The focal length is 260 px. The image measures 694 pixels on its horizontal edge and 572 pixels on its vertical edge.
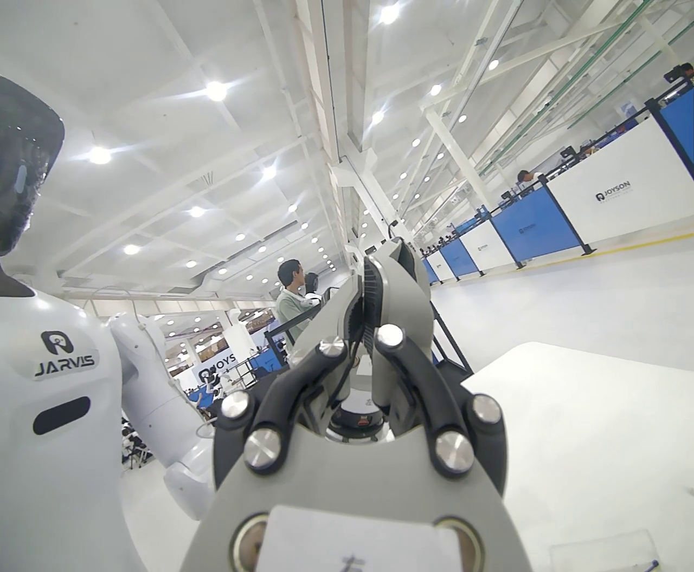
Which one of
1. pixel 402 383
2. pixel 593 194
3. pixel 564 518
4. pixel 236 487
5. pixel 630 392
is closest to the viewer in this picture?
pixel 236 487

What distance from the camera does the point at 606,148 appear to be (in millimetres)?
2377

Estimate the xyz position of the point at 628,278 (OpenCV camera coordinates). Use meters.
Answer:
(2.487, 0.000, 2.148)

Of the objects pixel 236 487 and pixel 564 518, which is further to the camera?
pixel 564 518

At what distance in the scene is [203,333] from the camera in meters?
6.014

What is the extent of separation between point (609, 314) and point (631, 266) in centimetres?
87.4

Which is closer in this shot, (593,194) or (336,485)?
(336,485)

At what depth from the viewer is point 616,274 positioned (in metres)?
2.345

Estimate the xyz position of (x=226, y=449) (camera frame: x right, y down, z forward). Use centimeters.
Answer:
(-3.0, 4.3, 6.3)

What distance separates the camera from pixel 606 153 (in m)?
2.405

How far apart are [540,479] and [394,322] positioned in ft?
1.455

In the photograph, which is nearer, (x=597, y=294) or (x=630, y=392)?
(x=630, y=392)

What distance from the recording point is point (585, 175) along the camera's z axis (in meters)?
2.721

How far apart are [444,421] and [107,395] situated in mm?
419

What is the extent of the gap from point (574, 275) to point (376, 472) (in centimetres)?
384.5

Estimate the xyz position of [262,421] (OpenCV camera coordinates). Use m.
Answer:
(-0.021, 0.036, 0.064)

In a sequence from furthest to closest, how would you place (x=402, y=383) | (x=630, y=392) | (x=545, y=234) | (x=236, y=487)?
1. (x=545, y=234)
2. (x=630, y=392)
3. (x=402, y=383)
4. (x=236, y=487)

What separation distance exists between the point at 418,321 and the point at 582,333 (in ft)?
8.312

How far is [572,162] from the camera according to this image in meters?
2.849

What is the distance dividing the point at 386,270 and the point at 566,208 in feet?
13.742

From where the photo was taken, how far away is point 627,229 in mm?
2643

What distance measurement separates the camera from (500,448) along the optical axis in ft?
0.205

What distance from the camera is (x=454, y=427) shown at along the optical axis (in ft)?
0.209
